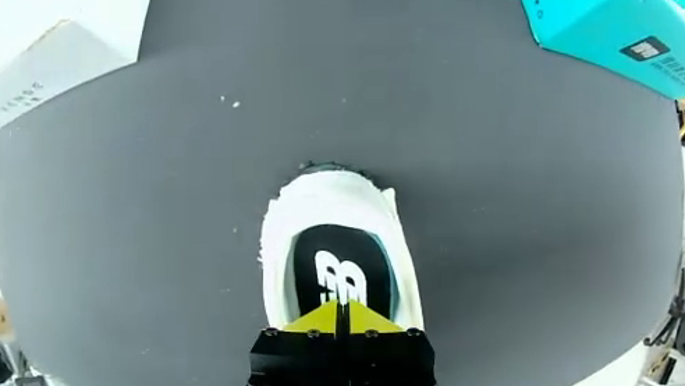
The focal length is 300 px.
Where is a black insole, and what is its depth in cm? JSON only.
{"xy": [334, 251], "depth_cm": 14.0}
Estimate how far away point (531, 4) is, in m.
0.21
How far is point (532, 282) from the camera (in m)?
0.23
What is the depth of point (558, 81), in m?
0.23
